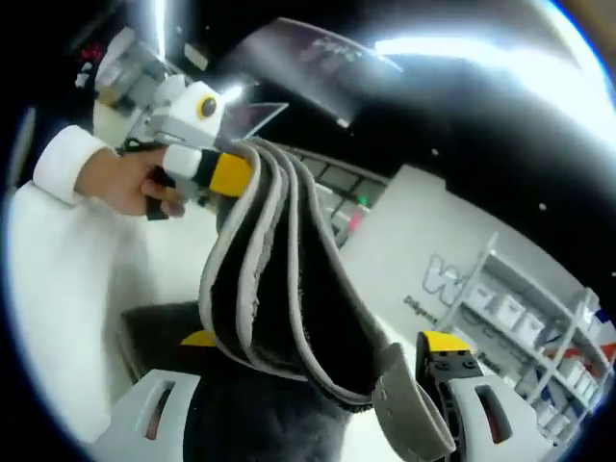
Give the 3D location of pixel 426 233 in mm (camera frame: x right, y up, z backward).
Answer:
(1460, 95, -2579)

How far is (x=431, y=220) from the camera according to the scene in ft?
8.516

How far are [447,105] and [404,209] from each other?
1645 millimetres

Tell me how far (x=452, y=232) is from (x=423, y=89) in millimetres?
1890

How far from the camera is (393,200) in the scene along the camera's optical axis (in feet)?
9.691

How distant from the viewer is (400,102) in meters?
1.986

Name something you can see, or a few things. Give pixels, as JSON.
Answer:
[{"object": "towel", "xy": [289, 298]}]

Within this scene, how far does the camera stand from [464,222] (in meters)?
2.343

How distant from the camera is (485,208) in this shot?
2.203 metres

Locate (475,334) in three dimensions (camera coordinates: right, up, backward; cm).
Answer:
(189.7, -116.2, -177.8)

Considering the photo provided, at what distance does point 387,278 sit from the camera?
265.8 cm

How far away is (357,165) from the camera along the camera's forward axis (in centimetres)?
400.0

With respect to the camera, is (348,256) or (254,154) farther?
(348,256)

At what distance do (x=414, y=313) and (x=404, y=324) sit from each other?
19.5 cm

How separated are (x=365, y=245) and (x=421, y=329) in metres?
1.438

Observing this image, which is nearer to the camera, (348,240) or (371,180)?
(348,240)

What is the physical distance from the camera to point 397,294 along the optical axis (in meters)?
2.534

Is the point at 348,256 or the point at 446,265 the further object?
the point at 348,256
